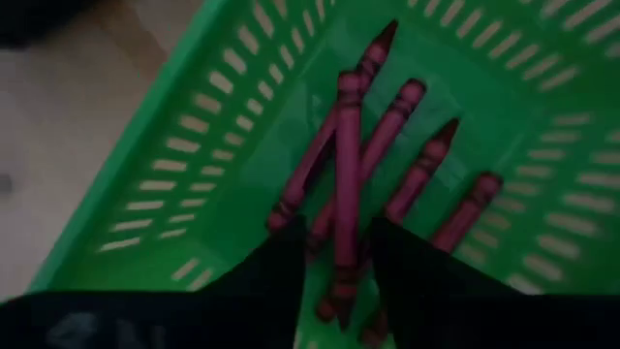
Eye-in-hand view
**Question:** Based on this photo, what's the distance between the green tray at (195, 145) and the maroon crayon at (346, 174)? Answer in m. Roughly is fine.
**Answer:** 0.05

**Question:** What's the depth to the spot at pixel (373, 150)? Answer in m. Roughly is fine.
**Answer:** 0.11

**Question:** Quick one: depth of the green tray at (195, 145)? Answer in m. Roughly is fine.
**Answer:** 0.10

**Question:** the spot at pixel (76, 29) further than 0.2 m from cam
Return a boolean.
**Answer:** False

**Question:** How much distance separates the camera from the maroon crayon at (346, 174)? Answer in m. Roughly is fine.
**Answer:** 0.11

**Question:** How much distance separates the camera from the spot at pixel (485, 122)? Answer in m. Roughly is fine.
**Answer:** 0.12

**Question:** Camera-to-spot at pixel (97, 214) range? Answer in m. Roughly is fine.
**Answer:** 0.08

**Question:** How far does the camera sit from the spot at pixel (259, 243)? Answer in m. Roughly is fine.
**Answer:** 0.13

